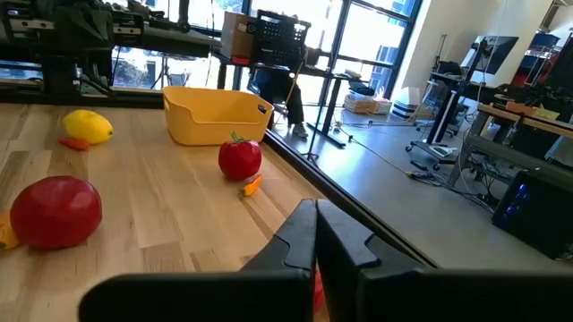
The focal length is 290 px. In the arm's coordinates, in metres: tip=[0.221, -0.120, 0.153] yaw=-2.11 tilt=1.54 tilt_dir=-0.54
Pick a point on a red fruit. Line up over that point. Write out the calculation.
Red fruit: at (56, 207)
Where the gripper would land: below the image
Gap right in the image ≈ -0.195 m
Gap up in the image ≈ 0.121 m
Image right, in the arm's axes = (cos(yaw), sin(yaw)) = (cos(-2.11), sin(-2.11)) = (-0.513, -0.858)
Image up, in the arm's axes = (-sin(yaw), cos(yaw)) = (0.858, -0.513)
Move = gap right × image right + gap up × image up = -0.195 × (-0.513, -0.858) + 0.121 × (0.858, -0.513) = (0.204, 0.105) m
Target = tip + move = (0.221, -0.120) + (0.204, 0.105) = (0.425, -0.015) m
Length of the move = √(0.204² + 0.105²) = 0.229 m
Lined up to begin with (within 0.02 m)? 0.229 ≥ 0.02, so no
